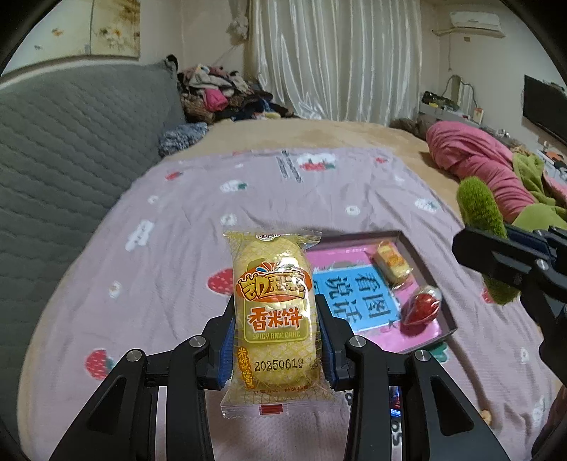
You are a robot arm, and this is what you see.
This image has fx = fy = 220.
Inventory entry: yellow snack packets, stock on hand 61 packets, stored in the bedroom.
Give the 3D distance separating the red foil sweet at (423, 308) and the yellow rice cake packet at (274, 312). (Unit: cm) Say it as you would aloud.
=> twenty-five centimetres
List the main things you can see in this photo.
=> Bed, snack packet, tray, robot grippers, curtain, air conditioner, blankets, clothes
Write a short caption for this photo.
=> Robot gripper holding a snack in a bedroom
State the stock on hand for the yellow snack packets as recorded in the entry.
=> 61 packets
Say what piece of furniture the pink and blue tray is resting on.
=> The bed
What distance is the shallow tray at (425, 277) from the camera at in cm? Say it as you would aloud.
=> thirty-one centimetres
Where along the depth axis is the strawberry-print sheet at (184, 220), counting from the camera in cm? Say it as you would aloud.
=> forty-five centimetres
